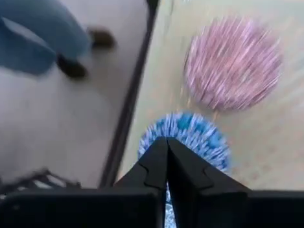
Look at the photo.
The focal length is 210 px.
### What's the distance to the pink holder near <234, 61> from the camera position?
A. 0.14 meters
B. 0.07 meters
A

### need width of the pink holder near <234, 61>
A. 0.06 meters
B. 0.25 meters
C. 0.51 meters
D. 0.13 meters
A

